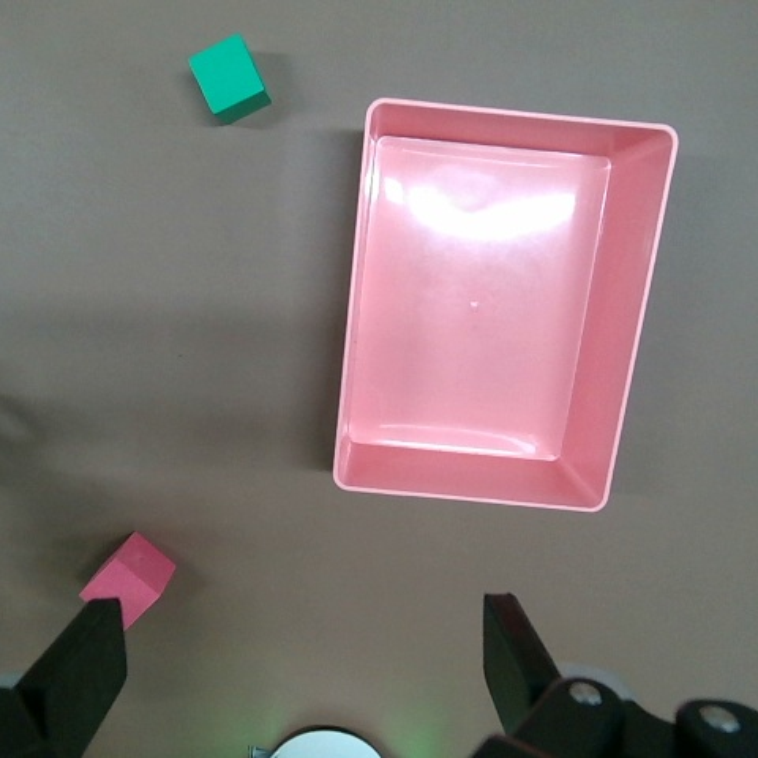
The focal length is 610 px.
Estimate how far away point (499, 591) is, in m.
0.662
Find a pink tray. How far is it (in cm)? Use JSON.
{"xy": [507, 232], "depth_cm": 57.6}
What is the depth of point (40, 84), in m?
0.557
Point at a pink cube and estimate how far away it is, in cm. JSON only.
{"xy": [136, 575], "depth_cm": 60.7}
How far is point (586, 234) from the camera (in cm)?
57.4
